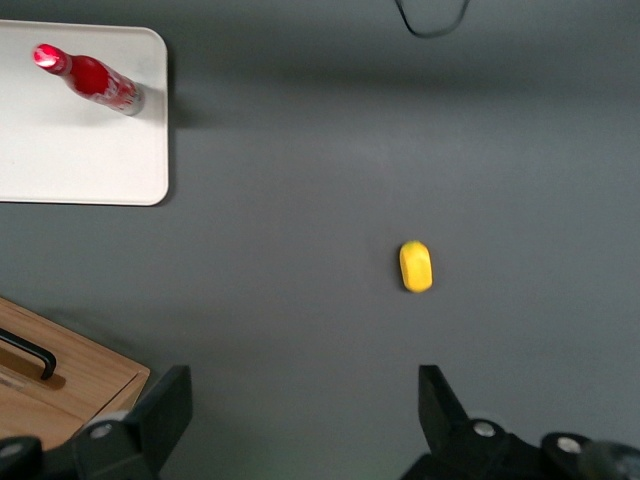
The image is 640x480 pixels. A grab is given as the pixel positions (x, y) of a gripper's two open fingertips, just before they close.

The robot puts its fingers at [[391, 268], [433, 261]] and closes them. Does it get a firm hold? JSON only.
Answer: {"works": true}

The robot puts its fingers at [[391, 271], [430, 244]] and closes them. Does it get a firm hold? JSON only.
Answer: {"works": true}

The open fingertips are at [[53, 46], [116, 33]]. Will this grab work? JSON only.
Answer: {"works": false, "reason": "slips"}

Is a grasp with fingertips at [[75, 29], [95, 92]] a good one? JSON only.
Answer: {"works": false, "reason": "slips"}

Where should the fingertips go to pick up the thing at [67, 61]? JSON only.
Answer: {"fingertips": [[63, 89], [80, 50]]}

